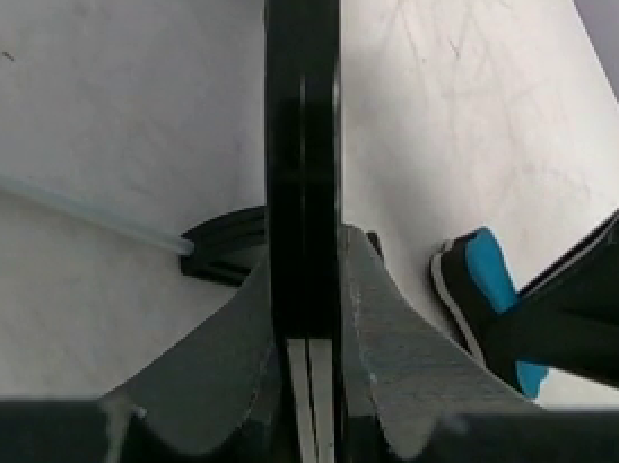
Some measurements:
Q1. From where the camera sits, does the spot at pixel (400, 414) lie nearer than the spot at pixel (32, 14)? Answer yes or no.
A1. Yes.

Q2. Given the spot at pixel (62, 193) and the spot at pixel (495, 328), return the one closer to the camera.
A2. Closer: the spot at pixel (62, 193)

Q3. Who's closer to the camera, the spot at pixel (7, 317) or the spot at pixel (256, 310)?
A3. the spot at pixel (256, 310)

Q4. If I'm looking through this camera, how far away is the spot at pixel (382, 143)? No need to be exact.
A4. Estimated at 0.39 m.

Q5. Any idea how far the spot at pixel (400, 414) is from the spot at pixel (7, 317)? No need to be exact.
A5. I'd say 0.16 m.

